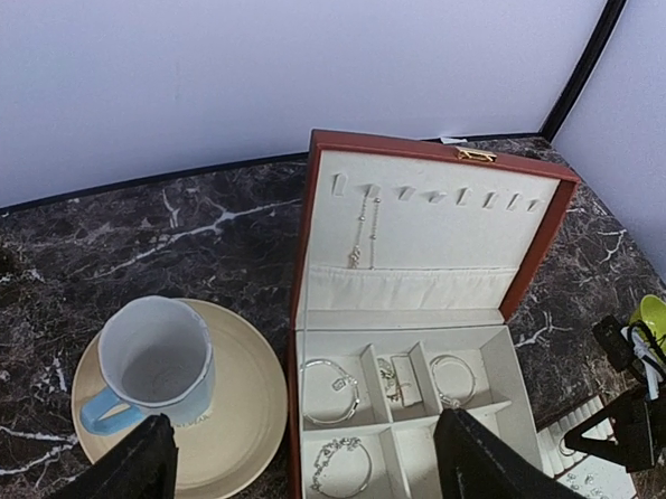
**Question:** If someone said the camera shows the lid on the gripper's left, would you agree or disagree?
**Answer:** disagree

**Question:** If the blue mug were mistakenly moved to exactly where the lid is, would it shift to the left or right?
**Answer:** right

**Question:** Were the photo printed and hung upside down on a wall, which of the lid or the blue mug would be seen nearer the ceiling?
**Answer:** the blue mug

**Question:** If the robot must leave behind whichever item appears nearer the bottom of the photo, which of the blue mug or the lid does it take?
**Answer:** the lid

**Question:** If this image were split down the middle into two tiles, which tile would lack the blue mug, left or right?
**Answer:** right

